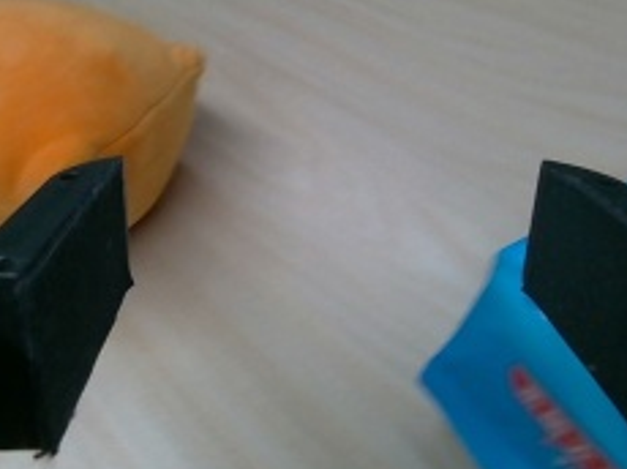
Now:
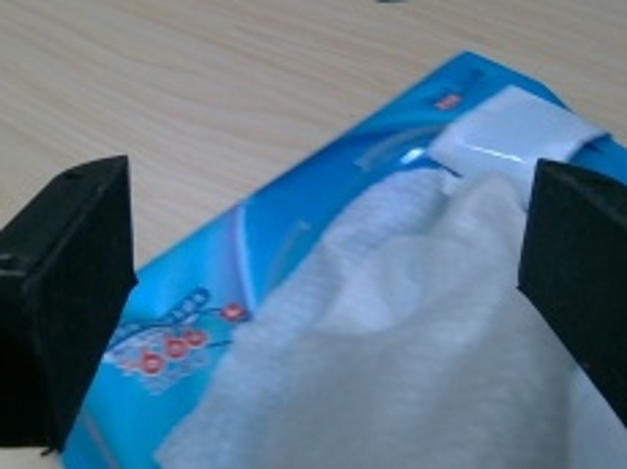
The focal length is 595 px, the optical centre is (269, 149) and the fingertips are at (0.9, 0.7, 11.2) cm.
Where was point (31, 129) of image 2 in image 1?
[340, 94]
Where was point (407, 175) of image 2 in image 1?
out of view
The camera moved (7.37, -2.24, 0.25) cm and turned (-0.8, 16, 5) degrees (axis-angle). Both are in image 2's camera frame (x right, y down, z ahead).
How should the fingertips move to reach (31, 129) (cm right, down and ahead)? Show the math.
Same point in image 1: (340, 94)
Lens distortion: small
Corrected for the turn = (340, 94) rotated by (0.8, -16, -5) degrees = (167, 86)
Parallax in x = 167 − 31 = 136 px
Pixels from centre = 167 − 269 = -102 px
Depth = (focal length × move right − pixels from centre × move ahead) / parallax = (595 × 7.37 − (-102) × 0.25) / 136 = (4385.15 − (-25.5)) / 136 = 4410.65 / 136 = 32.4 cm
Right of the camera = (x − centre x) × depth / focal length = (31 − 269) × 32.4 / 595 = -13.0 cm
Down from the camera = (y − centre y) × depth / focal length = (129 − 149) × 32.4 / 595 = -1.1 cm
From the fingertips = (right, down, depth) − fingertips = (-13.0, -1.1, 32.4) − (0.9, 0.7, 11.2) = (-13.9, -1.8, 21.2) cm
Between the fingers? no
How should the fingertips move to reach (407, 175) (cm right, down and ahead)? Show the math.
Same point in image 1: out of view, so can't triangulate
Estimated depth ≈ 18.9 cm
Right of the camera = (x − centre x) × depth / focal length = (407 − 269) × 18.9 / 595 = 4.4 cm
Down from the camera = (y − centre y) × depth / focal length = (175 − 149) × 18.9 / 595 = 0.8 cm
From the fingertips = (right, down, depth) − fingertips = (4.4, 0.8, 18.9) − (0.9, 0.7, 11.2) = (3.5, 0.1, 7.7) cm
Between the fingers? no
